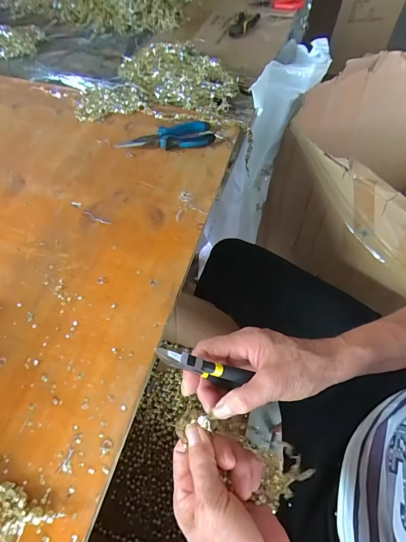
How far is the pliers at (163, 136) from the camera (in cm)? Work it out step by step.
Edge pixels: (118, 145), (215, 139)
Real size parallel to the image plane ≈ 15.7 cm
Size in the image = √((215 - 118)² + (145 - 139)²) = 97 px
Focal length ≈ 330 px
Distance from the camera = focal length · real size / size in the image = 330 · 15.7 / 97 = 53.4 cm
